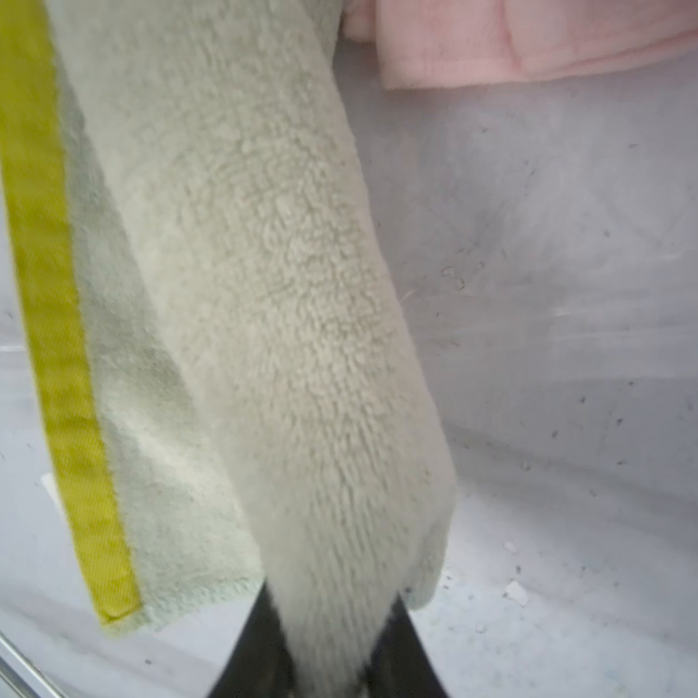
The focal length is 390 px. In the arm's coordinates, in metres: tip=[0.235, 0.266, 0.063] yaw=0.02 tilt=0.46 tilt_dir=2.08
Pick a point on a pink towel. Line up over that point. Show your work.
Pink towel: at (445, 42)
Where the gripper would land: (334, 571)
Error right in the picture ≈ 0.024 m
Error up in the picture ≈ 0.133 m
Picture right, in the arm's axes = (cos(yaw), sin(yaw)) = (cos(0.02), sin(0.02)) = (1.000, 0.020)
Picture up, in the arm's axes = (-sin(yaw), cos(yaw)) = (-0.020, 1.000)
Move = error right · picture right + error up · picture up = 0.024 · (1.000, 0.020) + 0.133 · (-0.020, 1.000) = (0.021, 0.133) m
Goal = tip + move = (0.235, 0.266) + (0.021, 0.133) = (0.256, 0.399) m
Distance to move = √(0.021² + 0.133²) = 0.135 m
Lined up to begin with (within 0.02 m)? 0.135 ≥ 0.02, so no
